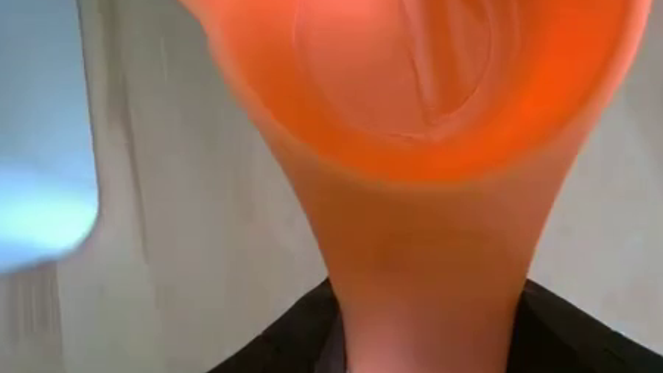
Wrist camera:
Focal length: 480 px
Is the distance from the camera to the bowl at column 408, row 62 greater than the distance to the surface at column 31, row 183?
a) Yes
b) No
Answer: b) No
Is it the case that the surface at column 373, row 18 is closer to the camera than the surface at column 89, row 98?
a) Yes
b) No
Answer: a) Yes
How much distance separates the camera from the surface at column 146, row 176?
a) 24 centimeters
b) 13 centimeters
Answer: a) 24 centimeters
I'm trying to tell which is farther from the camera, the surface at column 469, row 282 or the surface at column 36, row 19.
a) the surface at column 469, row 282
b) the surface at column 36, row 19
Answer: b) the surface at column 36, row 19
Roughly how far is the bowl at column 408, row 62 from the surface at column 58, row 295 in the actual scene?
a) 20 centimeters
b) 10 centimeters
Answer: a) 20 centimeters
